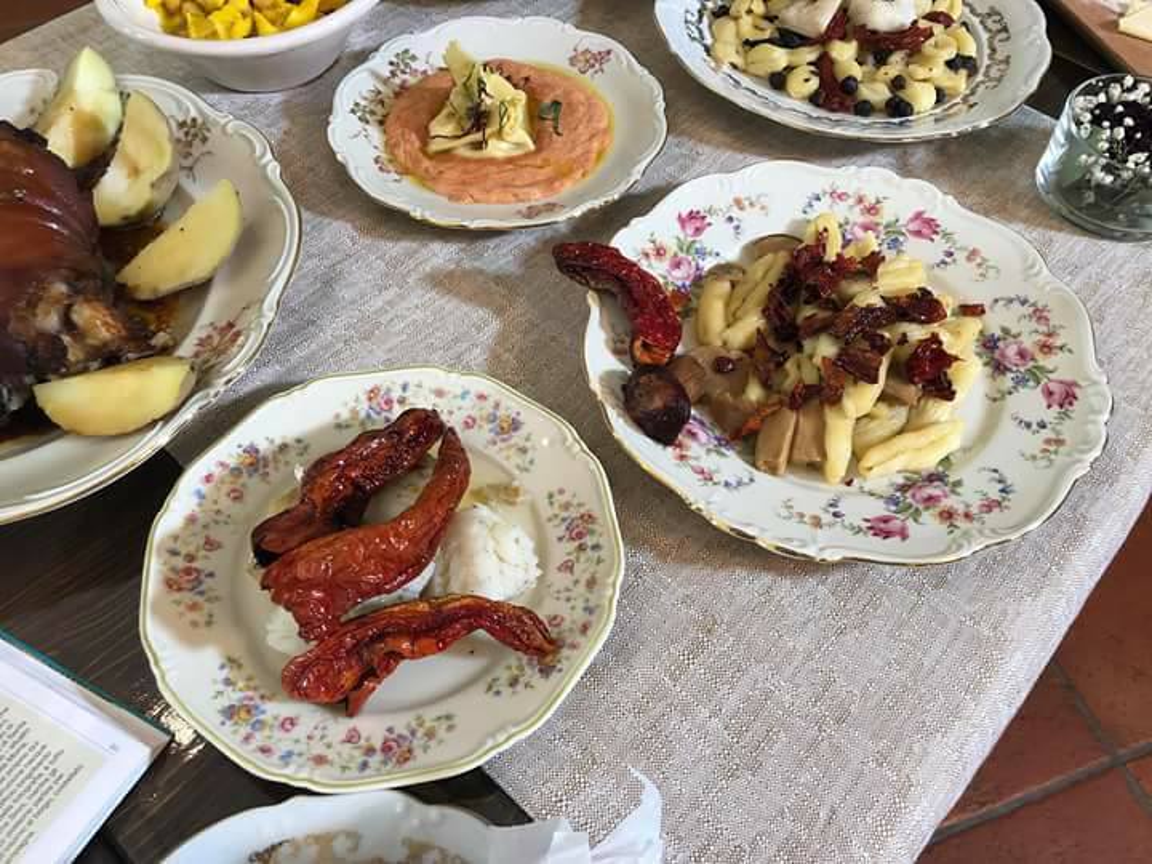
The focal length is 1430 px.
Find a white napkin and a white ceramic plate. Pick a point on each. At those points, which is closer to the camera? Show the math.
White napkin: at (576, 842), depth ≈ 54.9 cm
White ceramic plate: at (1002, 407), depth ≈ 70.7 cm
Compare the depths: 54.9 < 70.7
Closer: white napkin
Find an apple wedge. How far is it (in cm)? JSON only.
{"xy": [117, 396], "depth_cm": 66.3}
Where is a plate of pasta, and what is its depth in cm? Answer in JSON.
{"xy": [844, 364], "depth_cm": 69.1}
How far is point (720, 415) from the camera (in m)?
0.700
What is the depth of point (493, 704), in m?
0.604
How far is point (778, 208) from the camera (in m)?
0.794
